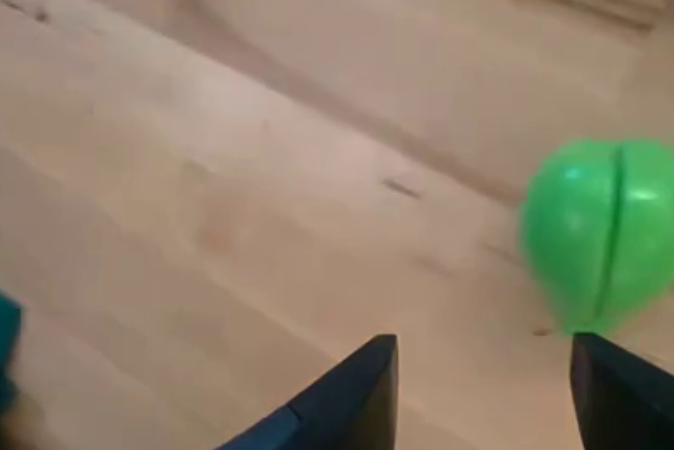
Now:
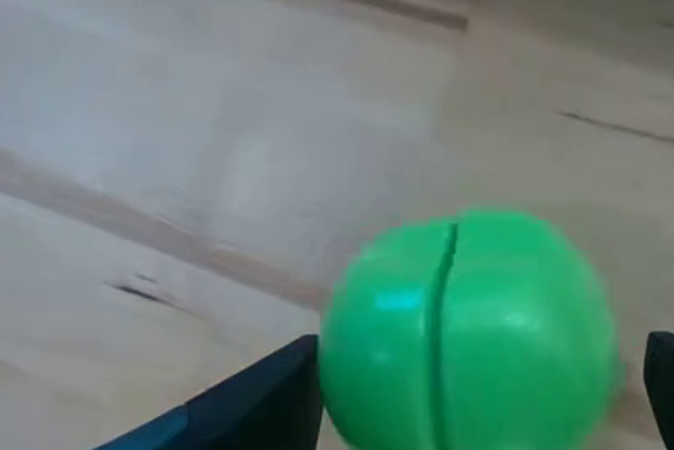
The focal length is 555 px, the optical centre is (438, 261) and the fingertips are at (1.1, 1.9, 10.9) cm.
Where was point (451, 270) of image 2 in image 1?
[627, 167]
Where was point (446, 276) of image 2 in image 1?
[624, 170]
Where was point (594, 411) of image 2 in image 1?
[670, 280]
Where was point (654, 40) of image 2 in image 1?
out of view
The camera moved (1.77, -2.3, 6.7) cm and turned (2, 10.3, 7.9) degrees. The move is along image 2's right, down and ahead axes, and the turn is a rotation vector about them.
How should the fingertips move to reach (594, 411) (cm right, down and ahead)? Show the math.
Match in image 1: (670, 280)
Lens distortion: small
Without the rotation = (670, 280) rotated by (-2, -10.3, -7.9) degrees = (562, 274)
Parallax in y = 274 - 411 = -137 px
Pixels from centre = 274 - 261 = 13 px
Depth = (focal length · move down - pixels from centre · move ahead) / parallax = (555 · (-2.3) - 13 · 6.7) / (-137) = (-1276.5 - 87.1) / (-137) = -1363.6 / (-137) = 10.0 cm
Right of the camera = (x - centre x) · depth / focal length = (594 - 438) · 10.0 / 555 = 2.8 cm
Down from the camera = (y - centre y) · depth / focal length = (411 - 261) · 10.0 / 555 = 2.7 cm
From the fingertips = (right, down, depth) - fingertips = (2.8, 2.7, 10.0) - (1.1, 1.9, 10.9) = (1.7, 0.8, -0.9) cm
Between the fingers? yes
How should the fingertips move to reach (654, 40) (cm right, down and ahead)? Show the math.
Match in image 1: out of view, so can't triangulate
Estimated depth ≈ 10.6 cm
Right of the camera = (x - centre x) · depth / focal length = (654 - 438) · 10.6 / 555 = 4.1 cm
Down from the camera = (y - centre y) · depth / focal length = (40 - 261) · 10.6 / 555 = -4.2 cm
From the fingertips = (right, down, depth) - fingertips = (4.1, -4.2, 10.6) - (1.1, 1.9, 10.9) = (3.0, -6.1, -0.3) cm
Between the fingers? no
